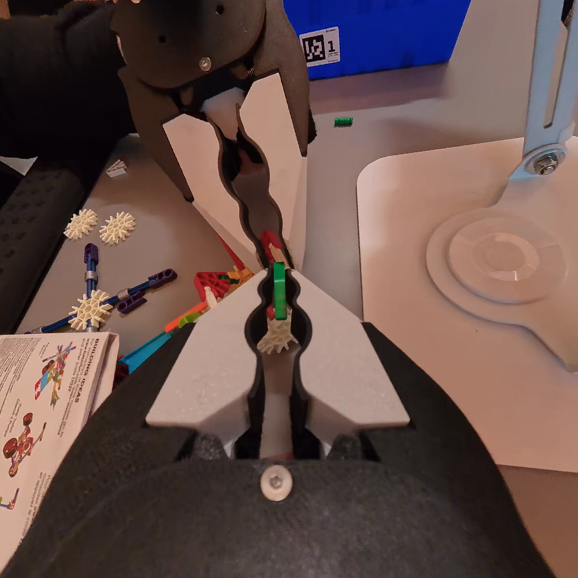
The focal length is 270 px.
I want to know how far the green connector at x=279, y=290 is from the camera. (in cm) about 13.2 cm
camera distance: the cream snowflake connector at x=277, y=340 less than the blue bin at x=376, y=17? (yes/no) yes
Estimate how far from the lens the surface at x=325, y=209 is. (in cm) about 23.4 cm
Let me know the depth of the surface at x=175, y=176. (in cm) about 14.7 cm
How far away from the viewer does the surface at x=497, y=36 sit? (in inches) about 11.5 in
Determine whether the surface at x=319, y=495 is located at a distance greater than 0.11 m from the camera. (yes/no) no
